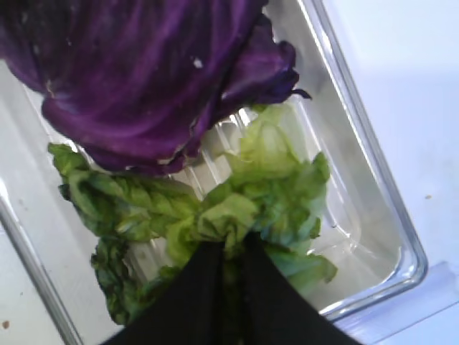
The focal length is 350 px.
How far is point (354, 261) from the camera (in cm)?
18.4
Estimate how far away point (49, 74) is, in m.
0.142
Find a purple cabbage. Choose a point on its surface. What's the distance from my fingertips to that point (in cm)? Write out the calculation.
Where the fingertips would meet: pixel (230, 258), depth ≈ 11.9 cm
Purple cabbage: pixel (136, 77), depth ≈ 13.0 cm
Forward = object depth - fingertip depth = 13.0 - 11.9 = 1.1 cm
Right of the fingertips ≈ -3.5 cm
Down from the fingertips ≈ -6.4 cm
Total distance = √(forward² + right² + down²) = √(1.1² + (-3.5)² + (-6.4)²) = 7.4 cm
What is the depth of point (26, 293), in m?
0.180
